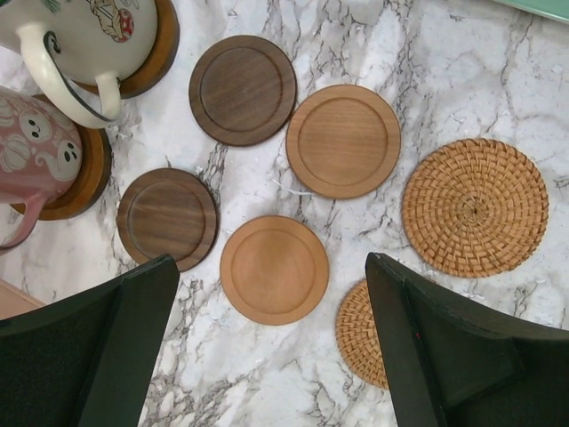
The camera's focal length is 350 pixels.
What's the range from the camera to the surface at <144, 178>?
30 centimeters.
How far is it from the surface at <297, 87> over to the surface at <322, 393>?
Estimated: 25 centimeters.
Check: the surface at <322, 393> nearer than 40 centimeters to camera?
yes
